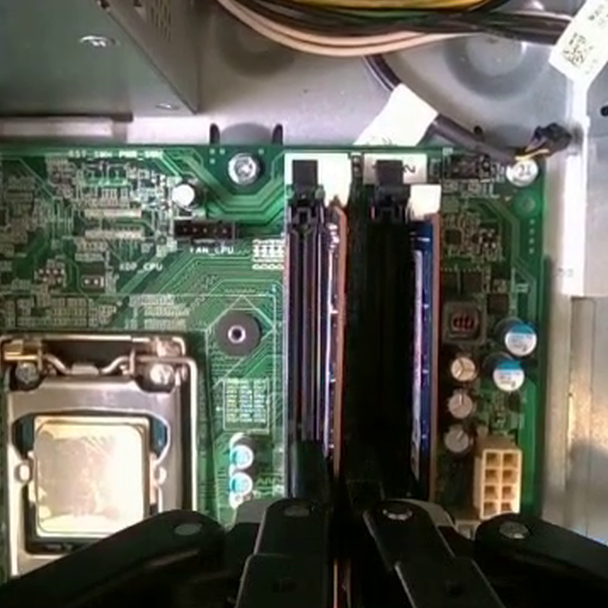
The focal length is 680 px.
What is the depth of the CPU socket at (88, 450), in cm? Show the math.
Real span ≈ 4.9 cm
Endpoints: (6, 455), (191, 444)
Span in pixels = √((191 - 6)² + (455 - 444)²) = 185 px
Depth = focal length × real span / span in pixels = 680 × 4.9 / 185 = 18.0 cm
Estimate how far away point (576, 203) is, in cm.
18.1
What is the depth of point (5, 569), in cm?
18.1
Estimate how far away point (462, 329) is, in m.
0.171
